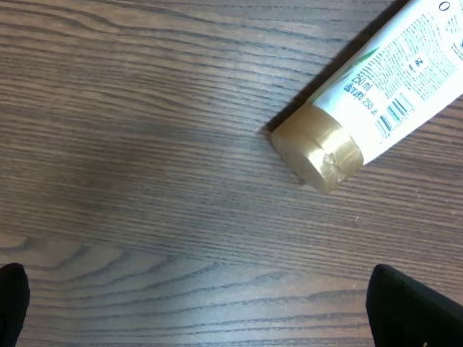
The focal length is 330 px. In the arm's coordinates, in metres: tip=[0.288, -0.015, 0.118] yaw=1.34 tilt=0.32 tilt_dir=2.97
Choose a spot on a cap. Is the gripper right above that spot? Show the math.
Cap: pixel (315, 145)
Spot straight below the gripper: (195, 191)
Error right in the picture ≈ 0.063 m
Error up in the picture ≈ 0.035 m
Picture right, in the arm's axes = (cos(yaw), sin(yaw)) = (cos(1.34), sin(1.34)) = (0.229, 0.973)
Picture up, in the arm's axes = (-sin(yaw), cos(yaw)) = (-0.973, 0.229)
Move = error right × picture right + error up × picture up = 0.063 × (0.229, 0.973) + 0.035 × (-0.973, 0.229) = (-0.020, 0.069) m
Goal = tip + move = (0.288, -0.015) + (-0.020, 0.069) = (0.268, 0.054) m
Distance to move = √((-0.020)² + 0.069²) = 0.072 m
Lined up (within 0.02 m)? 0.072 ≥ 0.02, so no
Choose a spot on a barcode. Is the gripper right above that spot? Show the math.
Barcode: pixel (390, 120)
Spot straight below the gripper: (195, 191)
Error right in the picture ≈ 0.103 m
Error up in the picture ≈ 0.049 m
Picture right, in the arm's axes = (cos(yaw), sin(yaw)) = (cos(1.34), sin(1.34)) = (0.229, 0.973)
Picture up, in the arm's axes = (-sin(yaw), cos(yaw)) = (-0.973, 0.229)
Move = error right × picture right + error up × picture up = 0.103 × (0.229, 0.973) + 0.049 × (-0.973, 0.229) = (-0.024, 0.111) m
Goal = tip + move = (0.288, -0.015) + (-0.024, 0.111) = (0.264, 0.096) m
Distance to move = √((-0.024)² + 0.111²) = 0.114 m
Lined up (within 0.02 m)? 0.114 ≥ 0.02, so no
